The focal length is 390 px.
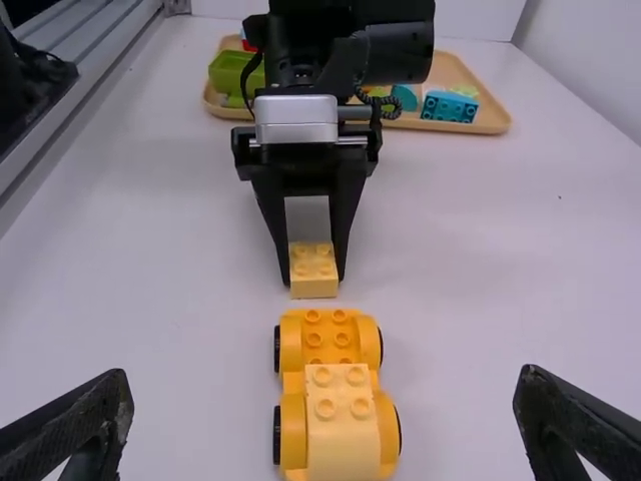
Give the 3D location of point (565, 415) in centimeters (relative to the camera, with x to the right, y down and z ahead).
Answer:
(4.7, 3.3, 7.5)

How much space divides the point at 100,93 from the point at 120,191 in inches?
7.11

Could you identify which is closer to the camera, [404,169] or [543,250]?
[543,250]

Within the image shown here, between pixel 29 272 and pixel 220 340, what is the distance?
144 mm

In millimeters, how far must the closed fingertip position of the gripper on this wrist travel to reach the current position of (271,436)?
130

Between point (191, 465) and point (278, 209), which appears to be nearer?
point (191, 465)

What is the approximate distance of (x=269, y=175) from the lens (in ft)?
0.819

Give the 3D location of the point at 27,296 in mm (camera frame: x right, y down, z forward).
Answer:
(-189, 33, 250)

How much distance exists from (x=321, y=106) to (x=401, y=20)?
130 mm

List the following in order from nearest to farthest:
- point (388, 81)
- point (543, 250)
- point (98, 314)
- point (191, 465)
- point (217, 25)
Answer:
point (191, 465) → point (98, 314) → point (388, 81) → point (543, 250) → point (217, 25)

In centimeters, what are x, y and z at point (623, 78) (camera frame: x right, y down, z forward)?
(43.2, -23.8, 55.7)

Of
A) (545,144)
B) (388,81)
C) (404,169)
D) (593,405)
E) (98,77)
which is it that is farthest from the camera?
(545,144)

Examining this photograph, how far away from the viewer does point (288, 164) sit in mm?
251

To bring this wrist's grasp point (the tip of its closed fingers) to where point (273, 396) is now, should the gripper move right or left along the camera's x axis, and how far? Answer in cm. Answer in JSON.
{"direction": "left", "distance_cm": 2.7}

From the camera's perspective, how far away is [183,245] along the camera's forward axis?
0.972ft

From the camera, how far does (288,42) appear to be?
0.273 metres

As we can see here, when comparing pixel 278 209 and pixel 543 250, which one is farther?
pixel 543 250

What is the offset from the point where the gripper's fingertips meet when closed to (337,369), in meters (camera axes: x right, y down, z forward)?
(0.007, 0.025, 0.096)

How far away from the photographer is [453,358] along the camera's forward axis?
0.248 metres

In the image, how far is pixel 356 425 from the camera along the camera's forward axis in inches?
6.82

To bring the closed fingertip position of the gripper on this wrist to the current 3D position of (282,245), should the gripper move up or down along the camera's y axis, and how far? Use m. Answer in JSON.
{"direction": "up", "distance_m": 0.035}

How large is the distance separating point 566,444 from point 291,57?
0.271 metres

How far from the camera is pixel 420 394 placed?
228 millimetres

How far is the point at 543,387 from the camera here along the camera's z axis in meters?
0.083

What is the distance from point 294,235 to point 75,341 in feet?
0.538

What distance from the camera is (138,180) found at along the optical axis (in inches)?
13.63

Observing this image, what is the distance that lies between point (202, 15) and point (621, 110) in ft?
2.299
